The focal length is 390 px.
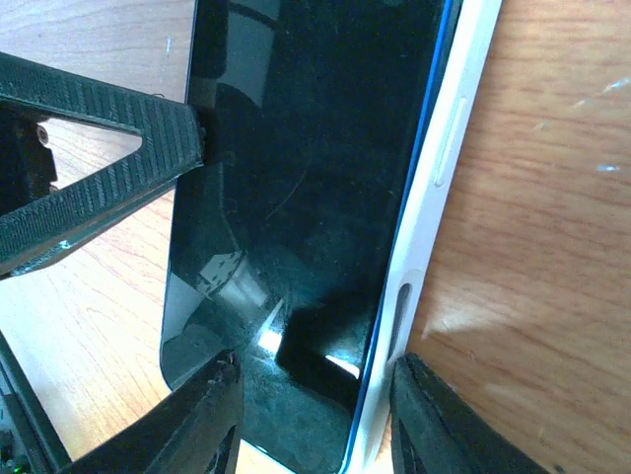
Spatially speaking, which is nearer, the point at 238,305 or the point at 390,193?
the point at 390,193

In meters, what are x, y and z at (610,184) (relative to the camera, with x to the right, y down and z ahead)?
(0.053, -0.009, 0.068)

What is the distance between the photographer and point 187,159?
0.346 feet

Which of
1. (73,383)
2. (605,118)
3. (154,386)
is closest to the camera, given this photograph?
(605,118)

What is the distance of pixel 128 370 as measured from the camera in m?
0.201

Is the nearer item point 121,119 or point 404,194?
point 404,194

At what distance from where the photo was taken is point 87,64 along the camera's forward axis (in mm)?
215

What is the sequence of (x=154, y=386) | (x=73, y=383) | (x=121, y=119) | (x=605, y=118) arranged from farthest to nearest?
(x=73, y=383) → (x=154, y=386) → (x=121, y=119) → (x=605, y=118)

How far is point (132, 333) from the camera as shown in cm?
19.5

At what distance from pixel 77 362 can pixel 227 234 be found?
20.8 cm

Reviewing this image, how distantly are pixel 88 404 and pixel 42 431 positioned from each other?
10.8 centimetres

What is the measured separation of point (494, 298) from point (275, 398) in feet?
0.203

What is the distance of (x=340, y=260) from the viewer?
0.293 ft

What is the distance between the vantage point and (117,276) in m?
0.203

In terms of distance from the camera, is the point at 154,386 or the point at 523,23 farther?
the point at 154,386

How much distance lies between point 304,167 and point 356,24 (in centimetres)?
3.3

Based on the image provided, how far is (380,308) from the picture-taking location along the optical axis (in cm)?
8.5

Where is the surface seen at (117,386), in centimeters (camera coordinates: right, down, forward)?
(-10.9, 8.3, 21.1)

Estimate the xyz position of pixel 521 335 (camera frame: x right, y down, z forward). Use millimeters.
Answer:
(43, 21, 79)

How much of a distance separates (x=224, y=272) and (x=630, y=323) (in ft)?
0.311

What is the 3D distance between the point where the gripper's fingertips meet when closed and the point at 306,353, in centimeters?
0.5

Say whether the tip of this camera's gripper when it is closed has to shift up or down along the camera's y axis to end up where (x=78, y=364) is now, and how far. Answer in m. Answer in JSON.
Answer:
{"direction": "down", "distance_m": 0.052}

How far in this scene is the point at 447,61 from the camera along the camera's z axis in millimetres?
72

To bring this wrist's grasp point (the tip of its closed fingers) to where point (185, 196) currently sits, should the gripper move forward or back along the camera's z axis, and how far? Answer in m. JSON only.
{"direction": "forward", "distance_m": 0.025}

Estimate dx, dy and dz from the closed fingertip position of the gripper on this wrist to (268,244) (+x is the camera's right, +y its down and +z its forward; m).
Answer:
(-0.014, -0.030, 0.007)

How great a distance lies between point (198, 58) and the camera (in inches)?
4.44

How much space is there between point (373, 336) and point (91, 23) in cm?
22.9
